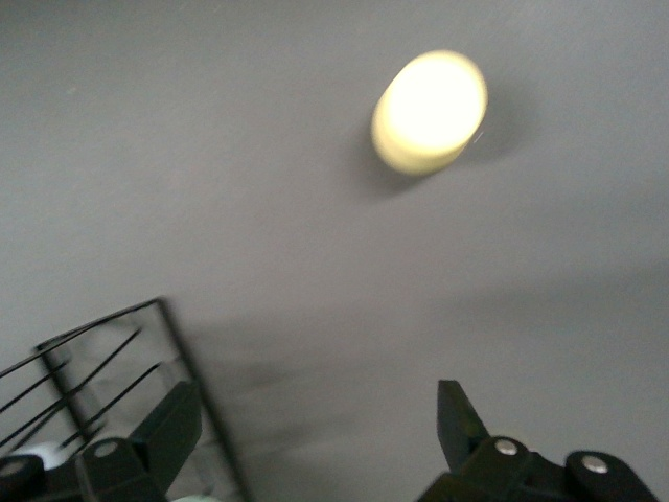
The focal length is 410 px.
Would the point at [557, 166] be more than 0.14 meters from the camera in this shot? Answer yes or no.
yes

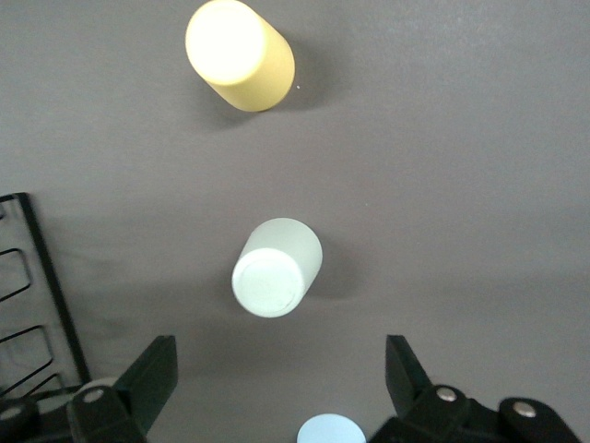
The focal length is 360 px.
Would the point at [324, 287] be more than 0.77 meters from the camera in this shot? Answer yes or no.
no

